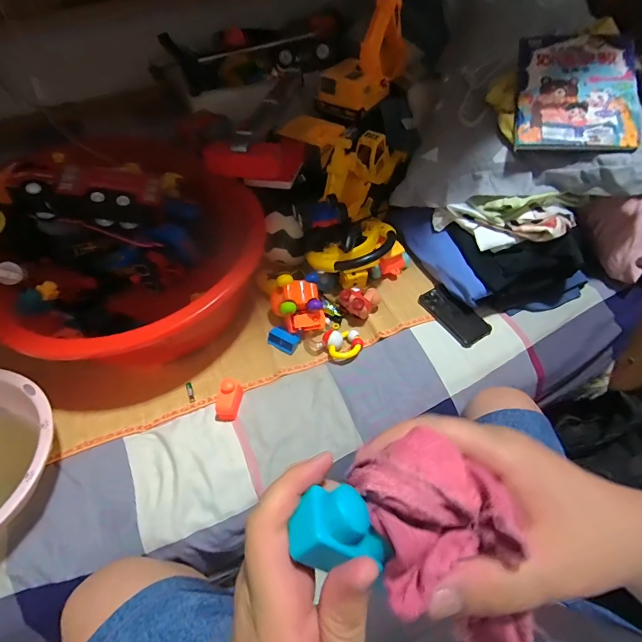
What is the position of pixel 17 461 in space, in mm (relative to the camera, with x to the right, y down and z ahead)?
(-533, 247, 641)

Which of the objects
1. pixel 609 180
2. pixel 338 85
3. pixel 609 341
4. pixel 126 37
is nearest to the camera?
pixel 609 180

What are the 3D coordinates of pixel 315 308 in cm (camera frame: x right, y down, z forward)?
(-1.2, -2.5, 72.6)

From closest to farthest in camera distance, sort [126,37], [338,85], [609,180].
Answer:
[609,180] → [338,85] → [126,37]

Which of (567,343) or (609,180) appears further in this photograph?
(567,343)

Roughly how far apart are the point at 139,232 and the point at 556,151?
2.833 ft

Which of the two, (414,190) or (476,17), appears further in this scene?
(476,17)

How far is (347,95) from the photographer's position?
102.8 cm

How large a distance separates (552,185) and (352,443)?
60.8 centimetres

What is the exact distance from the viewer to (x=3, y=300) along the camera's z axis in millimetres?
774

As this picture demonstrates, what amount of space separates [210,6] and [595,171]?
157.4 centimetres

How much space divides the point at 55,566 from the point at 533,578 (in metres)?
0.680

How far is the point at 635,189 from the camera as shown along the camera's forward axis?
597 mm

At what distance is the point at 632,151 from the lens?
1.993 ft

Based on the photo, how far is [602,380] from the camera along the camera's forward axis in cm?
84.1

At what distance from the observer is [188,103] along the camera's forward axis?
1.082 m

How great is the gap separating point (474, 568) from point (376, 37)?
49.81 inches

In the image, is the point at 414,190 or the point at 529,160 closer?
the point at 529,160

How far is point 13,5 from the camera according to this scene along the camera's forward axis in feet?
4.027

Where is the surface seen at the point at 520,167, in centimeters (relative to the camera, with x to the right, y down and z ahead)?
(37.7, -29.0, 68.5)

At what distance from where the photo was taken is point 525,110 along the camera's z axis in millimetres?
671

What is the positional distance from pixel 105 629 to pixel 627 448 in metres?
1.047

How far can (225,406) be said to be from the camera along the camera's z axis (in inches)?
25.19
